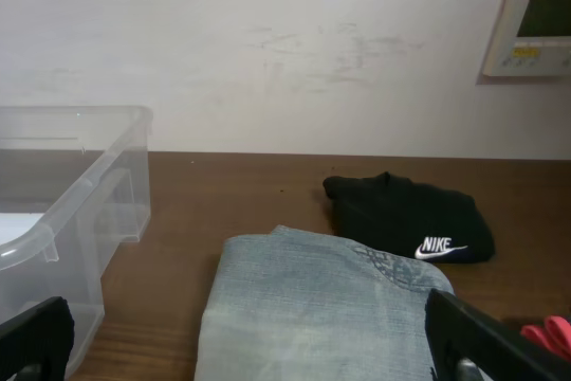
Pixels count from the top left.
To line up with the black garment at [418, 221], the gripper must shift right.
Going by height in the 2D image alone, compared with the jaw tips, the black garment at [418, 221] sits higher.
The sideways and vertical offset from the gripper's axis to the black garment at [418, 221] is 203 mm to the right and 120 mm down.
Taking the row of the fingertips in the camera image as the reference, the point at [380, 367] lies below it.
